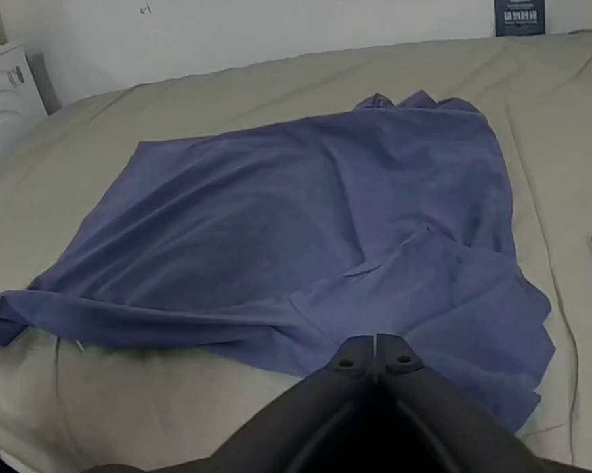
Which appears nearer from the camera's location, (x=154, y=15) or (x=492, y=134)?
(x=492, y=134)

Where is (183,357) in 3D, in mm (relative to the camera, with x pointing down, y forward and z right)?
(112, 340, -106)

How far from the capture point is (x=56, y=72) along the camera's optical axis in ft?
4.683

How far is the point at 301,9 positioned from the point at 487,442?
1.266 metres

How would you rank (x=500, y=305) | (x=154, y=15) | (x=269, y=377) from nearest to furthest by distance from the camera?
(x=500, y=305), (x=269, y=377), (x=154, y=15)

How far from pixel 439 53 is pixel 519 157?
0.537 meters

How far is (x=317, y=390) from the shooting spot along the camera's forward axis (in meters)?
0.085

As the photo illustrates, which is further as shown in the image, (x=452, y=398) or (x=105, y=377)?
(x=105, y=377)

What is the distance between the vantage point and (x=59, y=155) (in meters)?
0.882

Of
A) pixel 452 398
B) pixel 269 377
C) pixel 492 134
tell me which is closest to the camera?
pixel 452 398

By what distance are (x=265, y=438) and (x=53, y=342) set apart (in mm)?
427

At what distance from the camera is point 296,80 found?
0.863m

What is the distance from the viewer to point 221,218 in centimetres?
45.4

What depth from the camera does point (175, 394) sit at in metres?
0.316

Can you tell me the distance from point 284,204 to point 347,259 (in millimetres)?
118

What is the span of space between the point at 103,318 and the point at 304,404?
1.099 feet

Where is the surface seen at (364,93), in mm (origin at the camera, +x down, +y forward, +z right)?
(-280, 705, 128)

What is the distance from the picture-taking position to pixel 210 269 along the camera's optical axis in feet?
1.303

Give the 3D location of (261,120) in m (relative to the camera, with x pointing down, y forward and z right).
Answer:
(-0.215, 0.703, -0.069)

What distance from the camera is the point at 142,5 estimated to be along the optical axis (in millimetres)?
1167

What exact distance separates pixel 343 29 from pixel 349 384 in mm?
1223

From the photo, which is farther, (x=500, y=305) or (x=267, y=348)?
(x=267, y=348)

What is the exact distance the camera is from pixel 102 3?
46.67 inches
